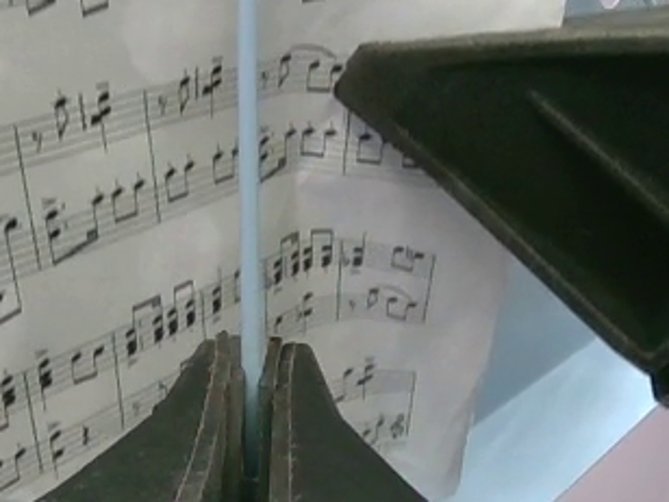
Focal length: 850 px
What's the depth to the spot at pixel 350,218 (millimeters)? Just the number. 193
Which is farther from the spot the photo was taken from, the spot at pixel 163,42 or the spot at pixel 594,5? spot at pixel 594,5
What's the depth to the spot at pixel 46,409 (millimeters)? Just the number. 162
I'd like the distance from the camera to the spot at pixel 81,187. [millimeters] Just the number. 151
Looking at this photo, what's the depth of the spot at pixel 309,42 (millimeters)? Just the number. 168
Taking depth into account, what's the distance between the spot at pixel 96,418 and the spot at pixel 594,5 (millimeters)? Just the number. 225
